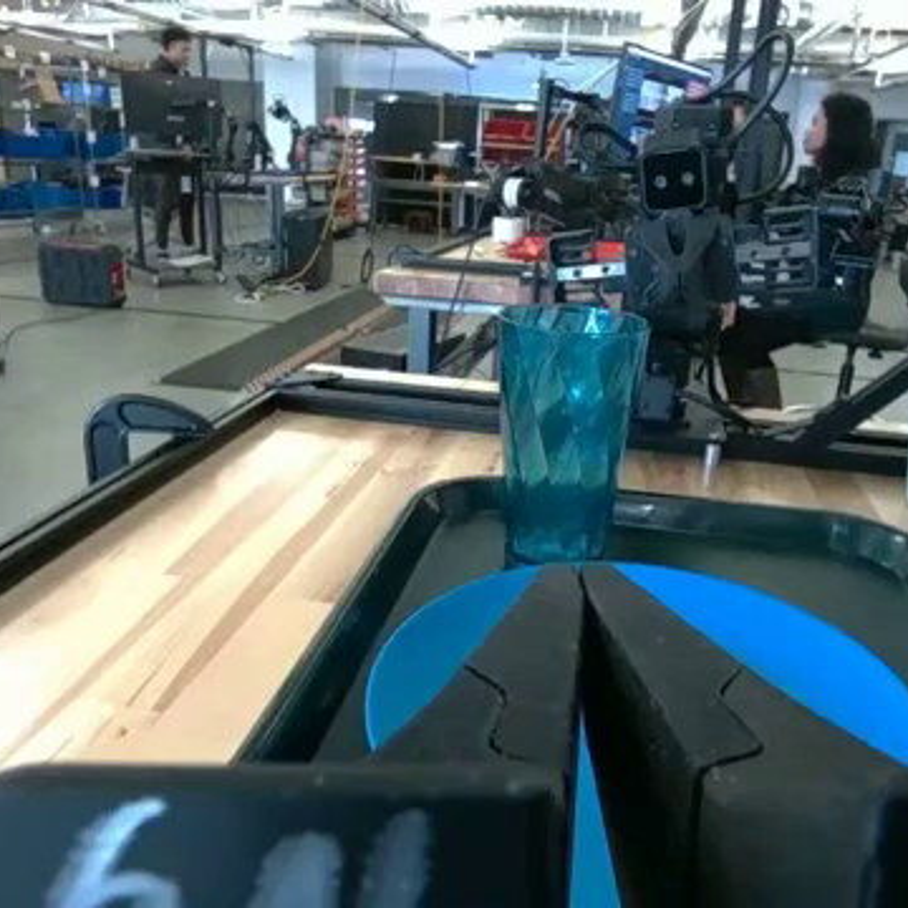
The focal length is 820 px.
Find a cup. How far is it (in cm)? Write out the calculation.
Location: (568, 344)
Edge pixels: (503, 433), (626, 433)
Apparent span = 626 − 503 = 123 px
Actual span ≈ 7.8 cm
Depth = focal length × actual span ÷ apparent span = 820 × 7.8 ÷ 123 = 52.0 cm
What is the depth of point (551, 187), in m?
1.780
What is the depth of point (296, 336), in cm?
446.6
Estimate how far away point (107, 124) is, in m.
5.143
